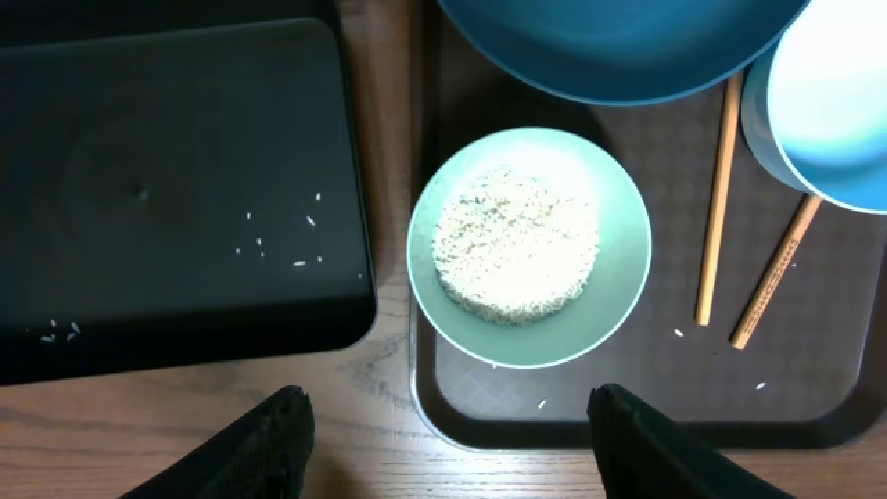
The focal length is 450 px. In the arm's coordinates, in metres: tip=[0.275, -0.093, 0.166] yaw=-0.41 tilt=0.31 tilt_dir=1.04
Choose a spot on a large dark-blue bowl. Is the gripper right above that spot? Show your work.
Large dark-blue bowl: pixel (617, 53)
Spot straight below the gripper: (434, 272)
Gap right in the picture ≈ 0.100 m
Gap up in the picture ≈ 0.120 m
Picture right, in the arm's axes = (cos(yaw), sin(yaw)) = (cos(-0.41), sin(-0.41)) = (0.917, -0.399)
Picture up, in the arm's axes = (-sin(yaw), cos(yaw)) = (0.399, 0.917)
Move = gap right × picture right + gap up × picture up = 0.100 × (0.917, -0.399) + 0.120 × (0.399, 0.917) = (0.140, 0.070) m
Goal = tip + move = (0.275, -0.093) + (0.140, 0.070) = (0.415, -0.023) m
Length of the move = √(0.140² + 0.070²) = 0.157 m
Lined up (within 0.02 m)? 0.157 ≥ 0.02, so no
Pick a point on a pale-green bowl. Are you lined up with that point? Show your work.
Pale-green bowl: pixel (546, 151)
Spot straight below the gripper: (434, 272)
Gap right in the picture ≈ 0.058 m
Gap up in the picture ≈ 0.065 m
Picture right, in the arm's axes = (cos(yaw), sin(yaw)) = (cos(-0.41), sin(-0.41)) = (0.917, -0.399)
Picture up, in the arm's axes = (-sin(yaw), cos(yaw)) = (0.399, 0.917)
Move = gap right × picture right + gap up × picture up = 0.058 × (0.917, -0.399) + 0.065 × (0.399, 0.917) = (0.079, 0.036) m
Goal = tip + move = (0.275, -0.093) + (0.079, 0.036) = (0.354, -0.057) m
Length of the move = √(0.079² + 0.036²) = 0.087 m
Lined up (within 0.02 m)? 0.087 ≥ 0.02, so no
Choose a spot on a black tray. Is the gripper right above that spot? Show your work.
Black tray: pixel (814, 352)
Spot straight below the gripper: (434, 272)
Gap right in the picture ≈ 0.240 m
Gap up in the picture ≈ -0.055 m
Picture right, in the arm's axes = (cos(yaw), sin(yaw)) = (cos(-0.41), sin(-0.41)) = (0.917, -0.399)
Picture up, in the arm's axes = (-sin(yaw), cos(yaw)) = (0.399, 0.917)
Move = gap right × picture right + gap up × picture up = 0.240 × (0.917, -0.399) + (-0.055) × (0.399, 0.917) = (0.198, -0.146) m
Goal = tip + move = (0.275, -0.093) + (0.198, -0.146) = (0.473, -0.239) m
Length of the move = √(0.198² + (-0.146)²) = 0.246 m
Lined up (within 0.02 m)? 0.246 ≥ 0.02, so no
